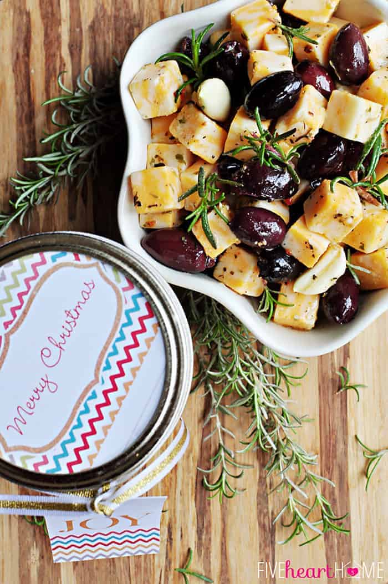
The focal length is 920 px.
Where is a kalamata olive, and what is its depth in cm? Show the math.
Position in the image: (177, 250)
Opposite edges: (144, 236), (213, 265)
Apparent size = sqrt((213 - 144)^2 + (265 - 236)^2) = 75 px
Real size ≈ 2.8 cm
Depth = focal length * real size / apparent size = 920 * 2.8 / 75 = 34.3 cm
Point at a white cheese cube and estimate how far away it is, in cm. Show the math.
Position in the image: (351, 116)
Opposite edges: (327, 109), (378, 123)
Apparent size = sqrt((378 - 327)^2 + (123 - 109)^2) = 53 px
Real size ≈ 1.9 cm
Depth = focal length * real size / apparent size = 920 * 1.9 / 53 = 33.0 cm
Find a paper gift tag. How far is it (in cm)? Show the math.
Position in the image: (108, 532)
Opposite edges: (51, 543), (159, 521)
Apparent size = sqrt((159 - 51)^2 + (543 - 521)^2) = 110 px
Real size ≈ 4.7 cm
Depth = focal length * real size / apparent size = 920 * 4.7 / 110 = 39.3 cm
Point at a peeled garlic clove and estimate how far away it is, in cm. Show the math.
Position in the image: (322, 272)
Opposite edges: (300, 293), (344, 252)
Apparent size = sqrt((344 - 300)^2 + (293 - 252)^2) = 60 px
Real size ≈ 2.2 cm
Depth = focal length * real size / apparent size = 920 * 2.2 / 60 = 33.7 cm
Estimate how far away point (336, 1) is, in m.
0.34
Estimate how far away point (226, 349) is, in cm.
39.4
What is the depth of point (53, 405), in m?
0.33
